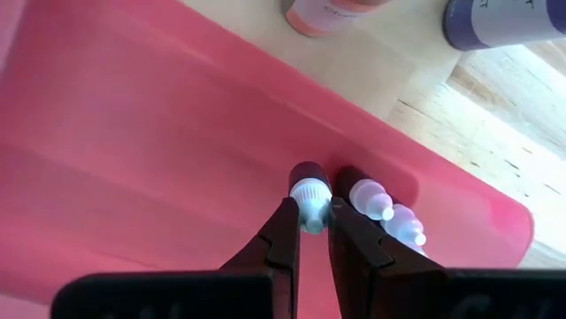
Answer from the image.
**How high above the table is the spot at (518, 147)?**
0.0 inches

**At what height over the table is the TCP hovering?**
2.4 inches

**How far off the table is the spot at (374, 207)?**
1.7 inches

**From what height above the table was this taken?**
6.2 inches

